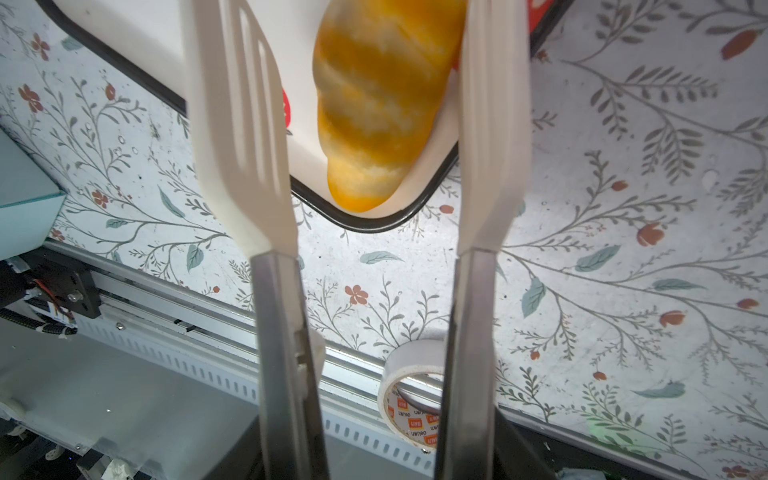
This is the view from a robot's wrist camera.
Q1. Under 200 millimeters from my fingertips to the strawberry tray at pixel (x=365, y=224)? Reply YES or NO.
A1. YES.

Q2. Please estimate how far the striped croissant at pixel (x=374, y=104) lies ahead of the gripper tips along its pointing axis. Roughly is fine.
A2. 6 centimeters.

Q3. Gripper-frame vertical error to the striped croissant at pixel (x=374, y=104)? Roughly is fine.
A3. Up 8 centimeters.

